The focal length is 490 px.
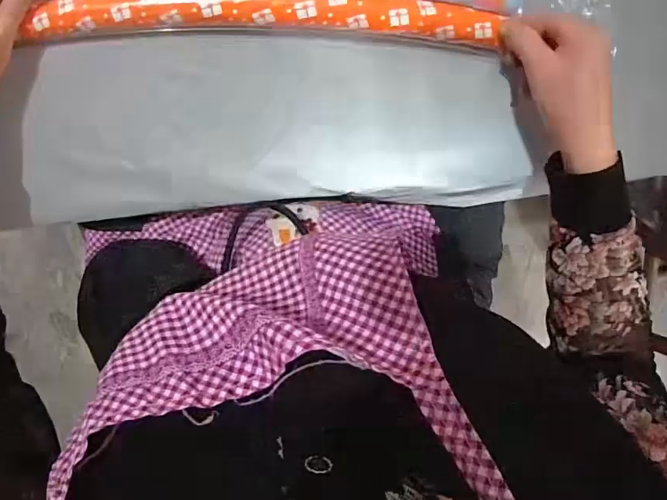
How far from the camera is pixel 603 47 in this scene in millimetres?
277

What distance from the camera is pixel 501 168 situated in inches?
16.05

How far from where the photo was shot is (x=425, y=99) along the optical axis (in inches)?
14.44

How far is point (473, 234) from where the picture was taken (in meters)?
0.491

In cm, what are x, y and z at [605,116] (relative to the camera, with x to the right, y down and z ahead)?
(18.4, -9.1, 28.2)

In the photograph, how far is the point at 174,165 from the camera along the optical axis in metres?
0.362

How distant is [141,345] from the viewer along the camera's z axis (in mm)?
240

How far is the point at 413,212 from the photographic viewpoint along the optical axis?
0.434 metres

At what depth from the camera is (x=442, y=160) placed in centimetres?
39.4

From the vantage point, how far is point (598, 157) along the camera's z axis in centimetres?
28.7
